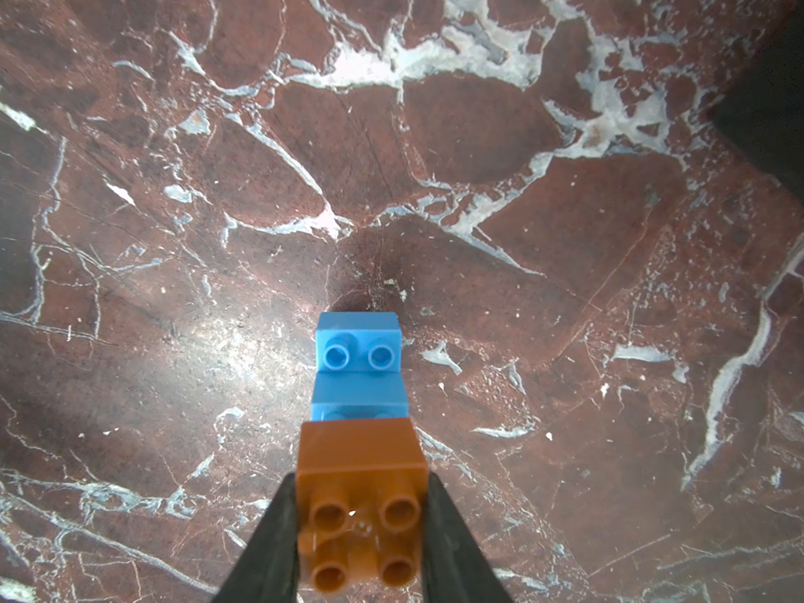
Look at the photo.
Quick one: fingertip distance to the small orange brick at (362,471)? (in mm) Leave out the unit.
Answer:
20
